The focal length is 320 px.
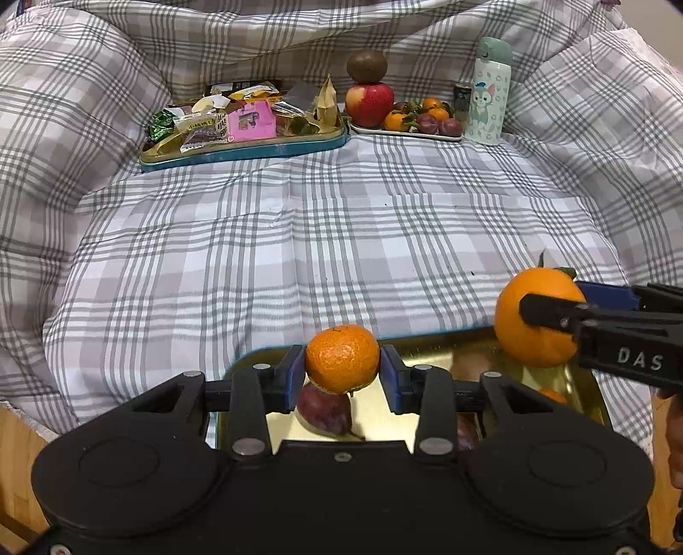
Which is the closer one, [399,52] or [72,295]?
[72,295]

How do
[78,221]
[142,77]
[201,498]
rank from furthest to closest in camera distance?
[142,77], [78,221], [201,498]

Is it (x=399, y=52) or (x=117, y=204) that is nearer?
(x=117, y=204)

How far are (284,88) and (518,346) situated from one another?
55.0 centimetres

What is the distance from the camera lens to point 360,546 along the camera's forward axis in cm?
3.6

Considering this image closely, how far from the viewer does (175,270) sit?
0.895 feet

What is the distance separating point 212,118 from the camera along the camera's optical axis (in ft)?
1.26

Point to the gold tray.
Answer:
[591, 386]

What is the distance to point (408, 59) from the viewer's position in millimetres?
451

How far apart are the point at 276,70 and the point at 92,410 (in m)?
0.58

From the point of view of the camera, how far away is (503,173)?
416 mm

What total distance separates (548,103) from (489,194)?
263 millimetres

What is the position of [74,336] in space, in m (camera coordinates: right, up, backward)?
(-0.250, -0.054, -0.212)

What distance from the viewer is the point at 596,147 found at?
0.34 meters

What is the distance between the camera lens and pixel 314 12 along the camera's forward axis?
1.233ft

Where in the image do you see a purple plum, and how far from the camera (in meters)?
[321,412], 0.198 meters

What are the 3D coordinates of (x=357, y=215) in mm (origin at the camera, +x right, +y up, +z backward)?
(15, 66, -332)

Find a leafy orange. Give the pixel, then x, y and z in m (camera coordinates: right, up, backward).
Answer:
[533, 341], at (0.119, -0.040, -0.171)

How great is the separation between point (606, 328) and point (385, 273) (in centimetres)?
20.3

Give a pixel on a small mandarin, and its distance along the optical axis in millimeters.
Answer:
(341, 358), 137 millimeters

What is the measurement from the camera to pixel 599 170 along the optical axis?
0.33 metres
